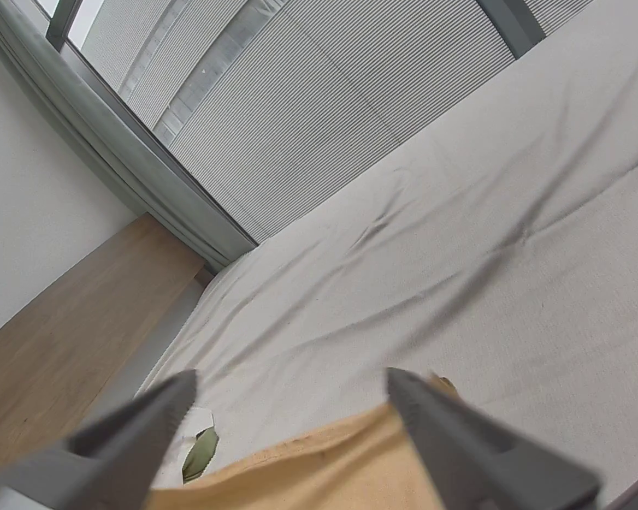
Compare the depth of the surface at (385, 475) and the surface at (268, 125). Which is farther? surface at (268, 125)
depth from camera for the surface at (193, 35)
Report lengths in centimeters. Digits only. 87
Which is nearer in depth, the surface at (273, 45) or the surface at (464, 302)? surface at (464, 302)
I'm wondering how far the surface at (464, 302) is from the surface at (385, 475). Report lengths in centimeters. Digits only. 18
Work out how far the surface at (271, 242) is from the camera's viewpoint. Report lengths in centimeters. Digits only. 108
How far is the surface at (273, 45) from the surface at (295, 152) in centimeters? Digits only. 43
